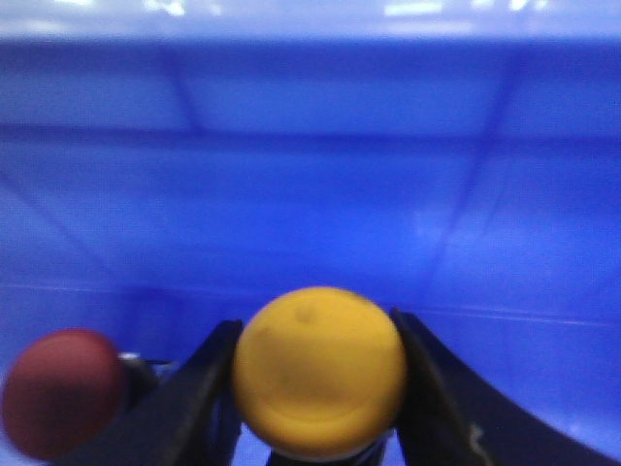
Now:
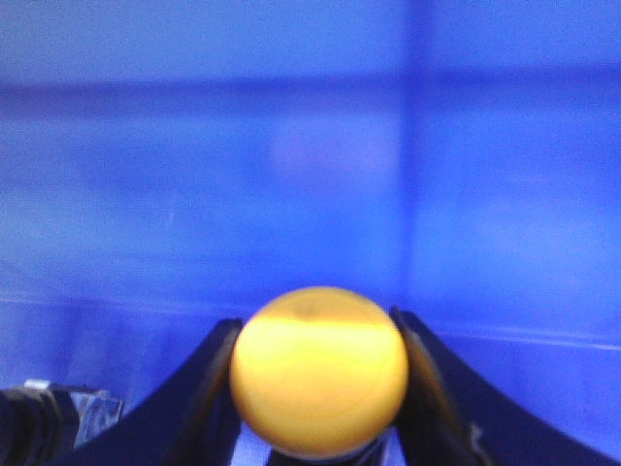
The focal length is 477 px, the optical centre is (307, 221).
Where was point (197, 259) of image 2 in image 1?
[262, 251]
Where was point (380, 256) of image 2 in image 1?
[412, 250]
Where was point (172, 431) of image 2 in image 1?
on the gripper
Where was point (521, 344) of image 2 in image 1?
[509, 323]
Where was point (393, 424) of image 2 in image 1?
moved
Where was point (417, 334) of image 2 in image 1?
on the gripper
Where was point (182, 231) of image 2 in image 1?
[261, 227]
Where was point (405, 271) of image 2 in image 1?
[427, 262]
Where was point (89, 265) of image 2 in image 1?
[165, 256]
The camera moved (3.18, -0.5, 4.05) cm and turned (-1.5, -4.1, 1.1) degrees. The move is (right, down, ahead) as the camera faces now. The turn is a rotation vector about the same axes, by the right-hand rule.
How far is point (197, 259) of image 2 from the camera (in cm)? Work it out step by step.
Same point in image 1: (262, 251)
Lens distortion: small
Corrected for the turn = (262, 251) rotated by (1.5, 4.1, -1.1) degrees = (297, 239)
Shift in x = 297 − 197 = 100 px
Pixels from centre = 297 − 307 = -10 px
Depth = (focal length × move right − pixels from centre × move ahead) / shift = (477 × 3.18 − (-10) × 4.05) / 100 = (1516.86 − (-40.5)) / 100 = 1557.36 / 100 = 15.6 cm
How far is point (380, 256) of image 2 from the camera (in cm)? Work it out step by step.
Same point in image 1: (412, 250)
Lens distortion: small
Corrected for the turn = (412, 250) rotated by (1.5, 4.1, -1.1) degrees = (449, 236)
Shift in x = 449 − 380 = 69 px
Pixels from centre = 449 − 307 = 142 px
Depth = (focal length × move right − pixels from centre × move ahead) / shift = (477 × 3.18 − 142 × 4.05) / 69 = (1516.86 − 575.1) / 69 = 941.76 / 69 = 13.6 cm
